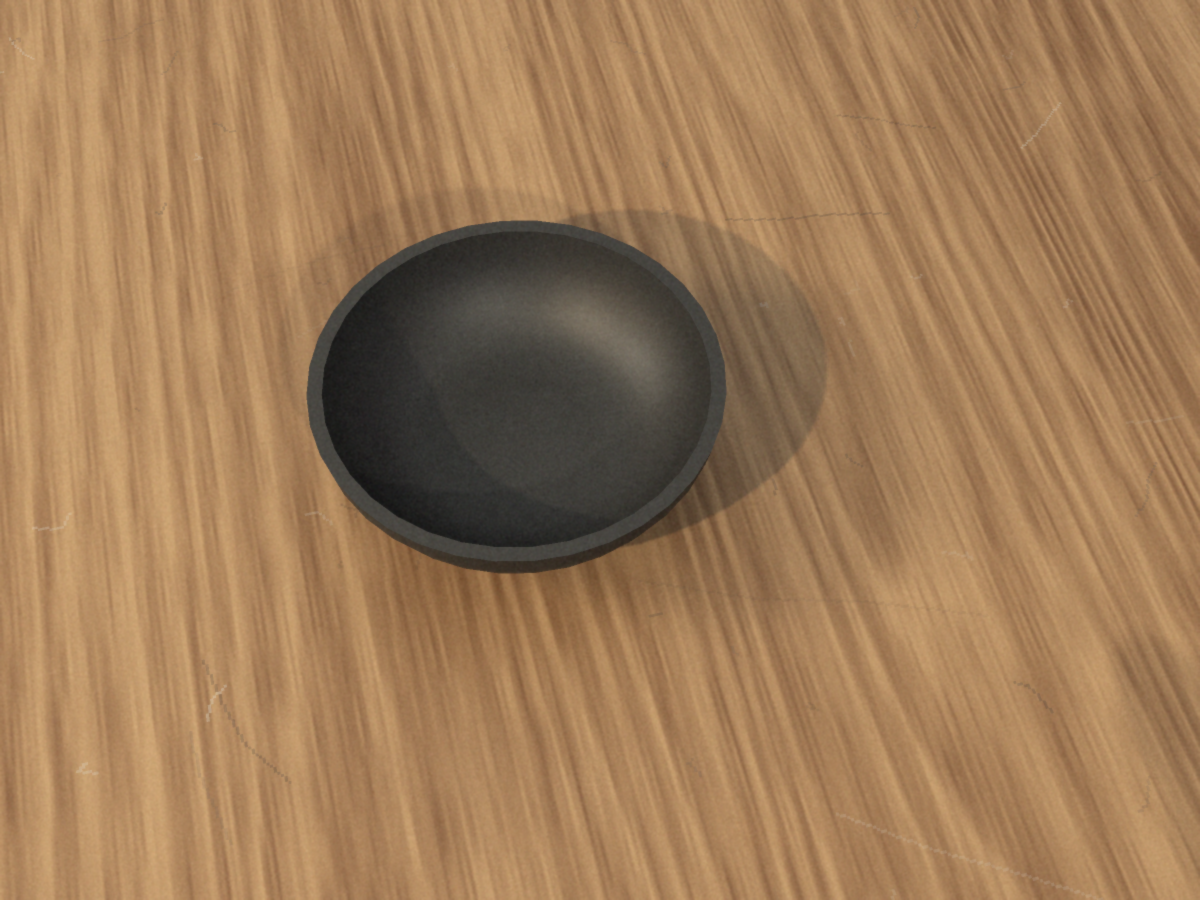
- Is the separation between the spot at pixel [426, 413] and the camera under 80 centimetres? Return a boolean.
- true
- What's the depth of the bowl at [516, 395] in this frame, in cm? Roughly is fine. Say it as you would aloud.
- thirty-seven centimetres
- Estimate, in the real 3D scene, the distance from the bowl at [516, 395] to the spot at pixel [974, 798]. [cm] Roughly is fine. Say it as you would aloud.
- twelve centimetres
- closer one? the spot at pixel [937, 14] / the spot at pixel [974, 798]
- the spot at pixel [974, 798]
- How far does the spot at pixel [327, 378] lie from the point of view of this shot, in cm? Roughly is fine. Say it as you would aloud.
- thirty-four centimetres
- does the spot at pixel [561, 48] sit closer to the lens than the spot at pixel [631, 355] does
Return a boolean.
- false
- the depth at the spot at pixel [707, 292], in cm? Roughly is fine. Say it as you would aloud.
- thirty-nine centimetres
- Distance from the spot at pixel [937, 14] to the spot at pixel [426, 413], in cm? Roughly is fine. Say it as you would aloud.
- seventeen centimetres
